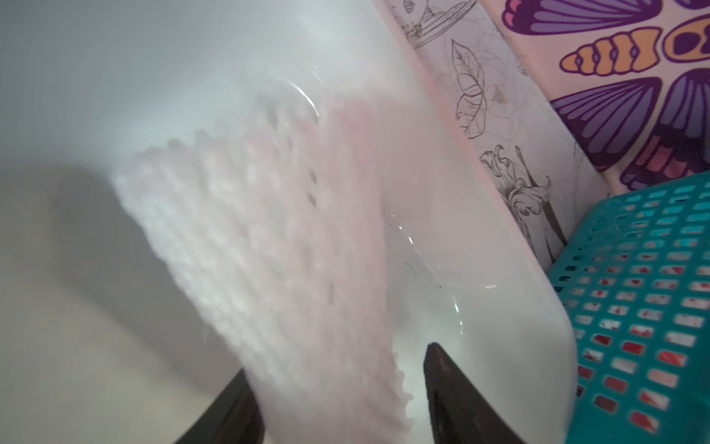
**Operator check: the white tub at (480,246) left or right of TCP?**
Right.

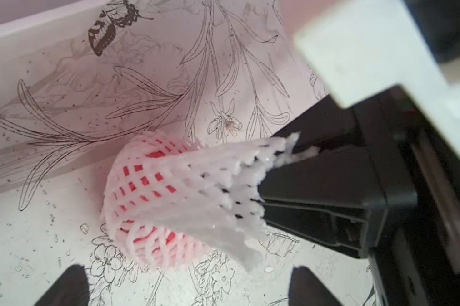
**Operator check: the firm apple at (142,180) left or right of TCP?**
Left.

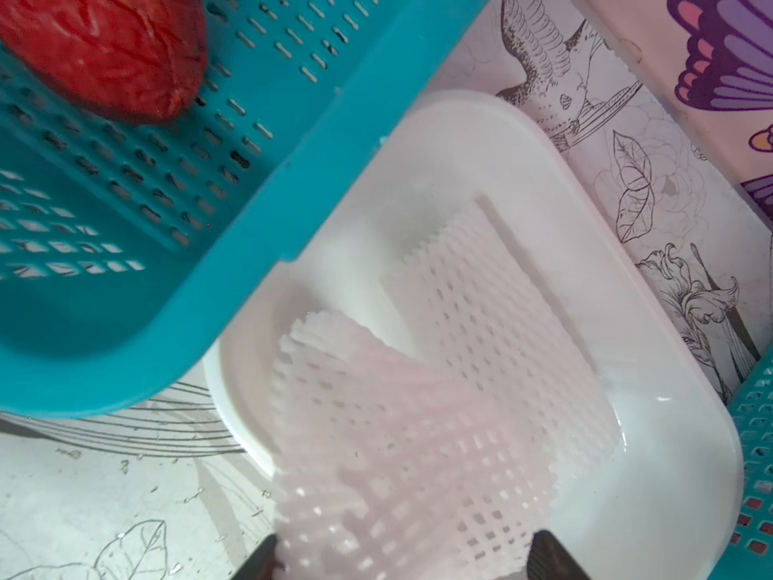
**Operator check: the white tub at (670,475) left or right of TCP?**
Right.

